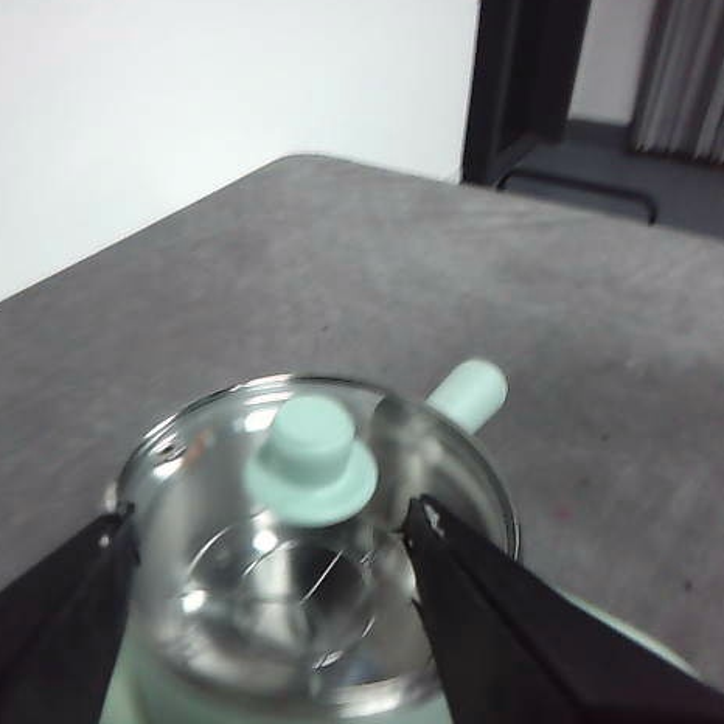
Q: How far left/right must the TCP travel to sit in line with the knob located at (x=309, y=459) in centimetres?
A: right: 1.2 centimeters
Q: Tell me the along-axis distance from the gripper's tips to the knob located at (x=309, y=459). [centimetres]
A: around 11.8 centimeters
